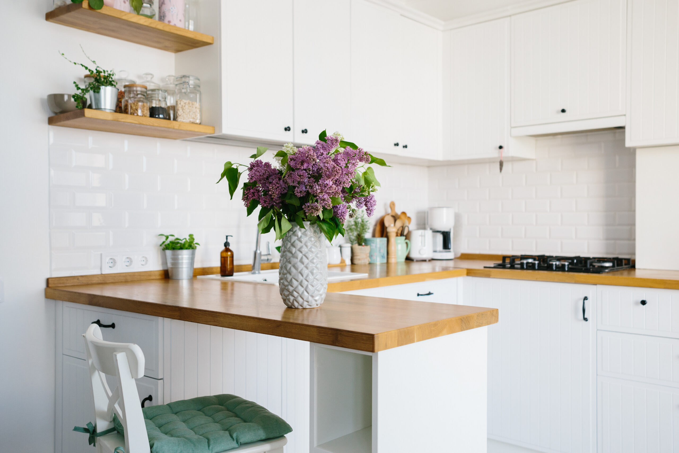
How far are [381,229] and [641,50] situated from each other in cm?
178

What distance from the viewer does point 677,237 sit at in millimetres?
3002

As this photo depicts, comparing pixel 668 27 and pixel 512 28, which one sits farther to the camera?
pixel 512 28

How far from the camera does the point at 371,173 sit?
1644 millimetres

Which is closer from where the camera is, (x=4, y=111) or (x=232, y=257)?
(x=4, y=111)

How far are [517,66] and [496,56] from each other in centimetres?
16

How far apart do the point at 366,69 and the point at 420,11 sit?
951 mm

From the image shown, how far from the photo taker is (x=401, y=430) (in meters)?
1.35

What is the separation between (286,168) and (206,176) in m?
1.37

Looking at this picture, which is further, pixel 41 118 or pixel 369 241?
pixel 369 241

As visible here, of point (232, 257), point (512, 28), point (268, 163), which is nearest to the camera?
point (268, 163)

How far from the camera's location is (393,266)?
3.39m

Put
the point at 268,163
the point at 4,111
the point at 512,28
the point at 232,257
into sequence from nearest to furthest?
the point at 268,163
the point at 4,111
the point at 232,257
the point at 512,28

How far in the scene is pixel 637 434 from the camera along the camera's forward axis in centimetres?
261

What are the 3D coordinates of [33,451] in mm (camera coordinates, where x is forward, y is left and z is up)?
(2299, 1222, -899)

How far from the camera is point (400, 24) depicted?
343 centimetres

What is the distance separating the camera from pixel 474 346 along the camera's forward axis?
1578 millimetres

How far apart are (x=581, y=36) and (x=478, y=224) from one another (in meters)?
1.33

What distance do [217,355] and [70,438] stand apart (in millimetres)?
849

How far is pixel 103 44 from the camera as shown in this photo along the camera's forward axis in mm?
2502

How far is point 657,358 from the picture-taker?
2.55 meters

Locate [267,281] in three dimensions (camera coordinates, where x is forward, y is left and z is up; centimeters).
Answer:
(266, 33, -25)

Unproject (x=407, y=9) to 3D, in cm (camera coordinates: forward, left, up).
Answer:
(345, -41, 130)
